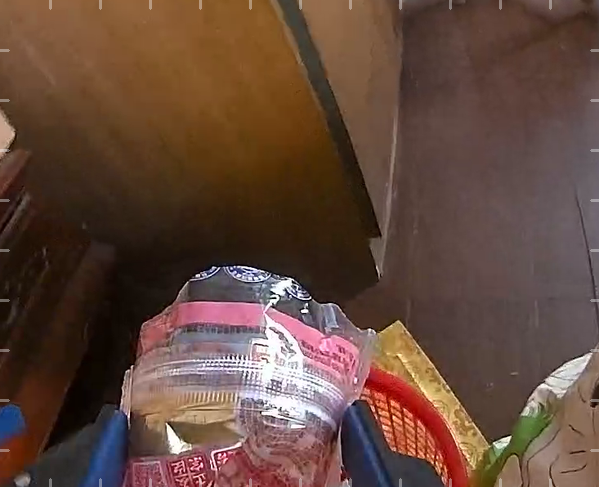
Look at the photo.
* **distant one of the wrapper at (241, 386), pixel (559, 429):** pixel (559, 429)
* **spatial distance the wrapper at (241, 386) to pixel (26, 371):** 622 millimetres
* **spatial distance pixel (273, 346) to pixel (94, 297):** 692 millimetres
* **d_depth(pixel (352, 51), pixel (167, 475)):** 586 millimetres
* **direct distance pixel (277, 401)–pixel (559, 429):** 172 millimetres
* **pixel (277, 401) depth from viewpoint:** 105 millimetres
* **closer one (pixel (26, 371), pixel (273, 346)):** pixel (273, 346)
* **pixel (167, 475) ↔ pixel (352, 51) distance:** 681 millimetres
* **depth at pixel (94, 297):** 731 millimetres
